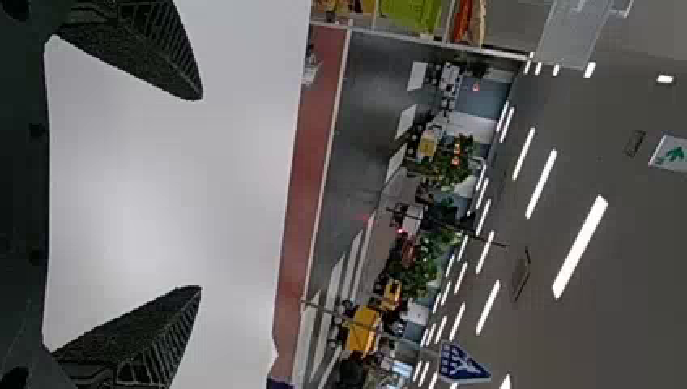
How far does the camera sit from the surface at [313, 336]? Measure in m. About 4.80 metres.
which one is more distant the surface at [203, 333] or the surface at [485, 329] The surface at [485, 329].
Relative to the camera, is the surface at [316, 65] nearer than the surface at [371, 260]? Yes.
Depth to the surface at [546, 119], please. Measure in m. About 6.78 metres.
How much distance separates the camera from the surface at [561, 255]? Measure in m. About 4.26 metres.
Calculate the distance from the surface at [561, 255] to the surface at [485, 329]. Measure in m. About 2.70 metres.
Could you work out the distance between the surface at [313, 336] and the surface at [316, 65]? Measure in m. About 3.82 metres.
